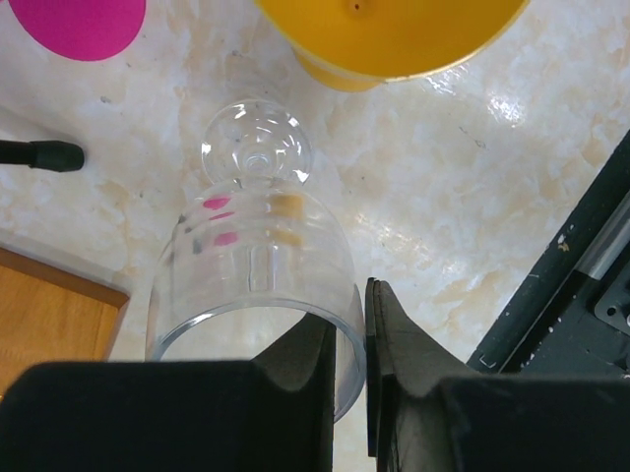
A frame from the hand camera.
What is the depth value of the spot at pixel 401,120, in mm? 269 mm
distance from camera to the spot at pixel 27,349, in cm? 29.5 cm
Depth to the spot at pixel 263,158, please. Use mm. 277 mm
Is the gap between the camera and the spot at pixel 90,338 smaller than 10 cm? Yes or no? no
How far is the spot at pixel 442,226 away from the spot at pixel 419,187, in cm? 3.3 cm
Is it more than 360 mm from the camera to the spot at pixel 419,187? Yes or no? no
